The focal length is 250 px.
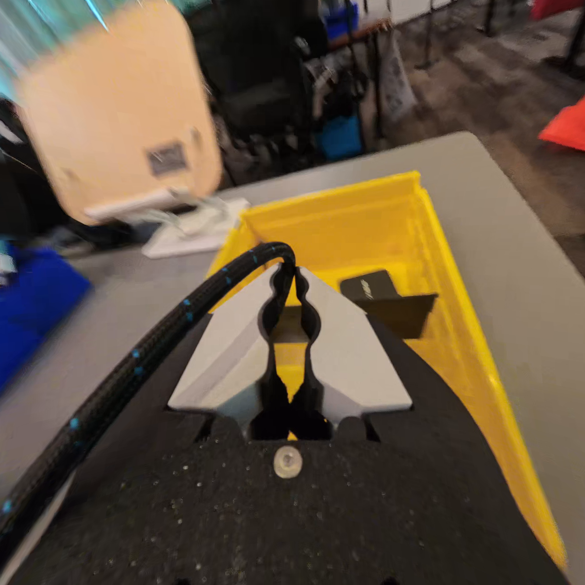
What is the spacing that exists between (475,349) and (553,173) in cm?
170.0

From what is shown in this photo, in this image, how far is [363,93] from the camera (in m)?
1.821

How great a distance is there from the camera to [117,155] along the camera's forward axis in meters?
0.393

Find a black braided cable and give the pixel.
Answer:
(178, 313)

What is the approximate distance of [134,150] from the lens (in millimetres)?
382

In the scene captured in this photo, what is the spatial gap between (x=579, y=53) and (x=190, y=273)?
10.544ft

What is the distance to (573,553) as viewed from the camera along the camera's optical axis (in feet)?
0.470

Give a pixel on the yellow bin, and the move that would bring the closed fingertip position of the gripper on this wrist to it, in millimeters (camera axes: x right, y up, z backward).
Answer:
[450,316], offset (109, -32, -15)

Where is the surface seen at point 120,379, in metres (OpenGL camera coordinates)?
(-0.039, -0.020, -0.056)

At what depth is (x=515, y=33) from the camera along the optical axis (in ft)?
8.344

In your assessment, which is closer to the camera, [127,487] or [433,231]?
[127,487]

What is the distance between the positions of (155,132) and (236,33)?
134.1 cm

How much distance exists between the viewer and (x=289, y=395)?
0.247 meters

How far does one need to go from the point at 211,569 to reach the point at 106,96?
1.757 ft

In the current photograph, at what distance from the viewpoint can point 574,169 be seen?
1174mm

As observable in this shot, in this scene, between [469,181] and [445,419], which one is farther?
[469,181]

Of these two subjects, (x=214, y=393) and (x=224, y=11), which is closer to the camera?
(x=214, y=393)

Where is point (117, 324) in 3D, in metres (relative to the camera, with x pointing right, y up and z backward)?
(-0.302, -0.055, -0.423)

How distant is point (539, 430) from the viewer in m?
0.180
